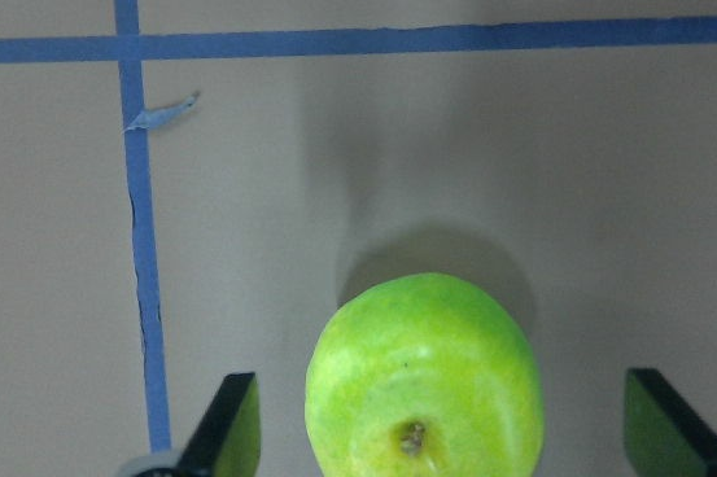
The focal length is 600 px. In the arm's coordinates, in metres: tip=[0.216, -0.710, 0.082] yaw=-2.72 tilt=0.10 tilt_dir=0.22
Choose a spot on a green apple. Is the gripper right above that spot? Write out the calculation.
Green apple: at (423, 386)
Going straight down, the gripper lands at: (440, 340)
Offset right in the picture ≈ -0.005 m
Offset up in the picture ≈ -0.013 m
Picture right, in the arm's axes = (cos(yaw), sin(yaw)) = (cos(-2.72), sin(-2.72)) = (-0.912, -0.409)
Picture up, in the arm's axes = (-sin(yaw), cos(yaw)) = (0.409, -0.912)
Move = offset right × picture right + offset up × picture up = -0.005 × (-0.912, -0.409) + (-0.013) × (0.409, -0.912) = (-0.001, 0.014) m
New position = tip + move = (0.216, -0.710) + (-0.001, 0.014) = (0.215, -0.696) m
Distance to move = √((-0.001)² + 0.014²) = 0.014 m
Lined up (within 0.02 m)? 0.014 < 0.02, so yes
